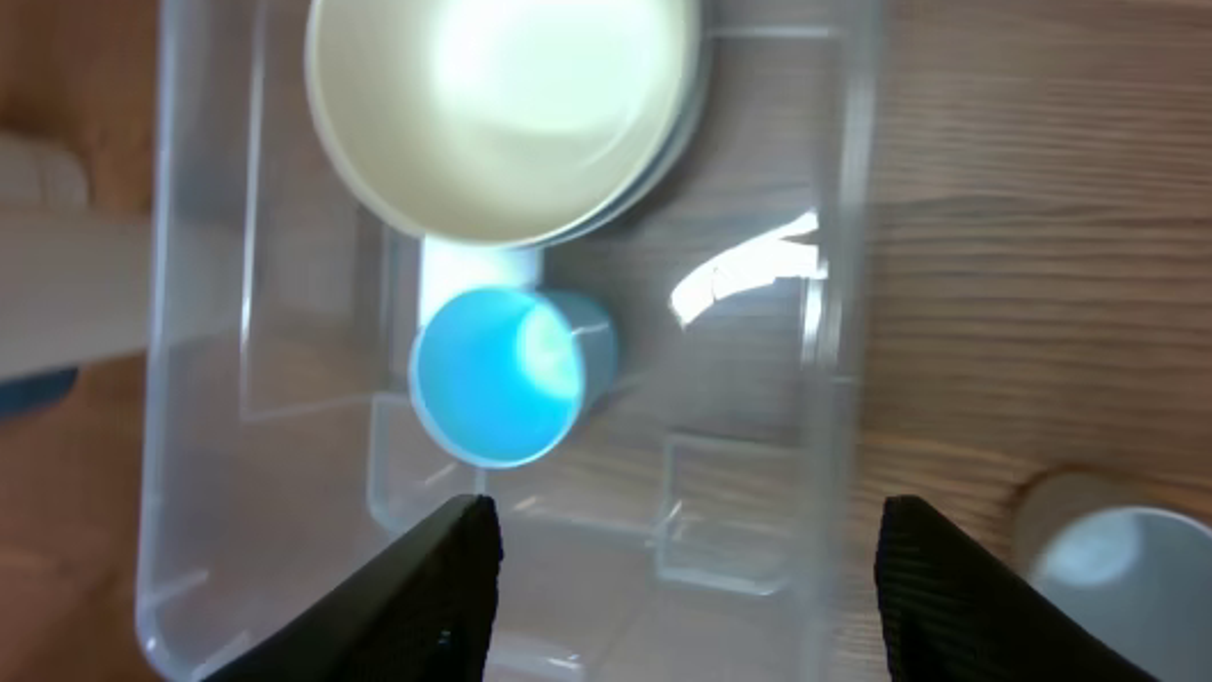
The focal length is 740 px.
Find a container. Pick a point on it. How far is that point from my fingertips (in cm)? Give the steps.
Where the fingertips would meet: at (673, 539), depth ≈ 9.5 cm
Container: at (673, 520), depth ≈ 38.9 cm
Forward = object depth - fingertip depth = 38.9 - 9.5 = 29.4 cm
Right of the fingertips ≈ -0.1 cm
Down from the fingertips ≈ 9.8 cm
Total distance = √(forward² + right² + down²) = √(29.4² + (-0.1)² + 9.8²) = 31.0 cm
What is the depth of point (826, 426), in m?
0.37
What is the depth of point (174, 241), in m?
0.30
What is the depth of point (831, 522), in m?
0.37
